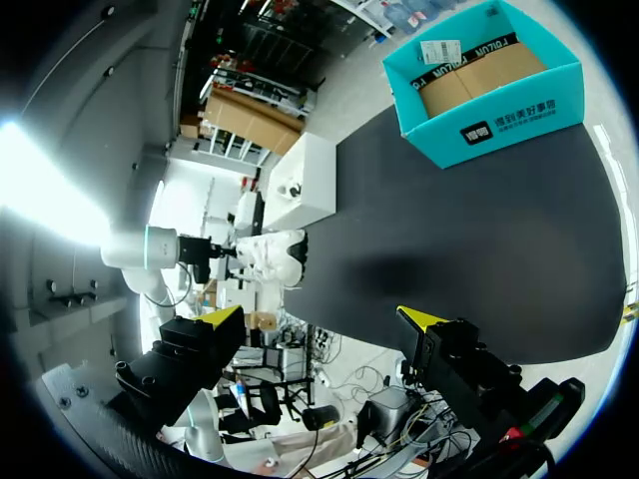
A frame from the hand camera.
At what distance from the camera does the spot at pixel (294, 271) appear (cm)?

35.1

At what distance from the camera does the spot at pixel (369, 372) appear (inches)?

52.5

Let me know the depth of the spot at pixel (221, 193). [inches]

181.2

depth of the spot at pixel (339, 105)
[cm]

243.3

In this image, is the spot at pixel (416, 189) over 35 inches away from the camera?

no

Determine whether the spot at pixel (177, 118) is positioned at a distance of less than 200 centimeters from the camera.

no

